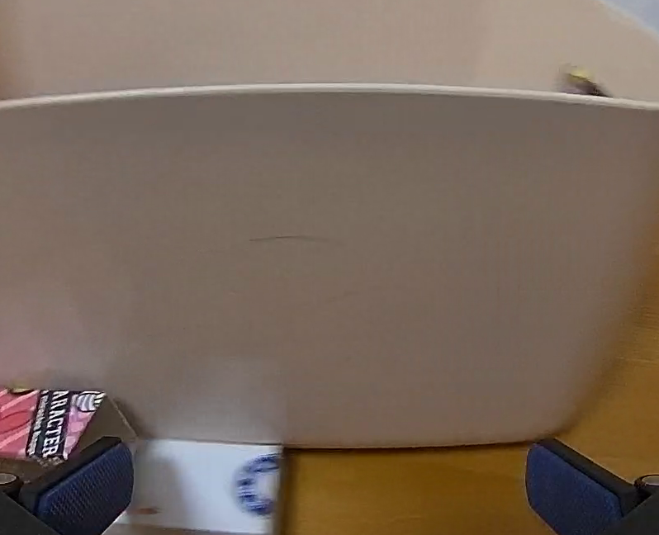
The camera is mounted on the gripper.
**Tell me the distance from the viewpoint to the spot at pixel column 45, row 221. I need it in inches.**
approx. 4.6 in

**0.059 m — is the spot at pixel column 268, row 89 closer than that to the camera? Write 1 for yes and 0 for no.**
0

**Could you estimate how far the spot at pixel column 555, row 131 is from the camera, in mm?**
approx. 105 mm

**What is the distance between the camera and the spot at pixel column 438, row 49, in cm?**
approx. 28.1 cm

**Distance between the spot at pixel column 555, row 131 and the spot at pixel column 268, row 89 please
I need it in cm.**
approx. 5.1 cm

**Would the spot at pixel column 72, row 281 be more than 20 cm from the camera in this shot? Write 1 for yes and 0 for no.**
0

